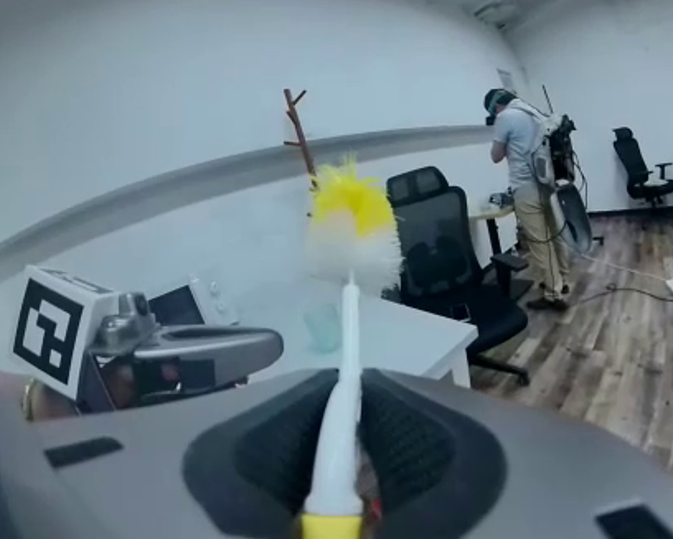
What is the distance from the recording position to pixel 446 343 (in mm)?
449

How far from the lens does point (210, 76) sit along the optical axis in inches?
39.96

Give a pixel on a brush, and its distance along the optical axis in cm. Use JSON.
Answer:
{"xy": [340, 388], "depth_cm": 10.5}

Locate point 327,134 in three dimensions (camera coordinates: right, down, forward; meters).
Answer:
(-0.057, -0.775, 1.308)

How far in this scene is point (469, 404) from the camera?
0.215 ft

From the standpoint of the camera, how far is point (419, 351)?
1.486 feet

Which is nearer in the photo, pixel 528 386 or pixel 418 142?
pixel 528 386

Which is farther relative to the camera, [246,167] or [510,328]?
[246,167]

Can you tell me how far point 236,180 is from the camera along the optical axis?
4.101ft

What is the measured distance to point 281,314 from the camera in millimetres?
910

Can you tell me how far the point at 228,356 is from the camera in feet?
0.527

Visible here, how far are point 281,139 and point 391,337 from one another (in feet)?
3.770

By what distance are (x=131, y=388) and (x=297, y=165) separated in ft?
4.734

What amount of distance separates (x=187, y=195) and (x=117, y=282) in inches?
22.15

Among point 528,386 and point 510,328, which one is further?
point 528,386

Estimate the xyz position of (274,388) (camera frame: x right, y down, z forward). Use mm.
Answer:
(-23, 44, 87)

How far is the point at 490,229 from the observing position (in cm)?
171.4

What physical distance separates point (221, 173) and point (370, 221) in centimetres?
133.4
